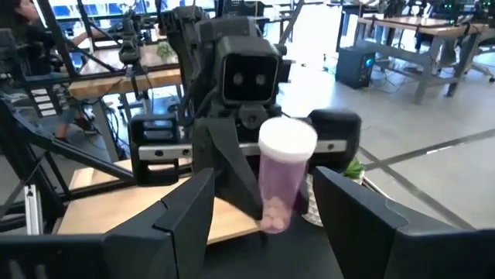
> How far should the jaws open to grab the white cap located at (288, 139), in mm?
around 25mm
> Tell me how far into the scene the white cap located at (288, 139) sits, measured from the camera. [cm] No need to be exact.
around 11cm
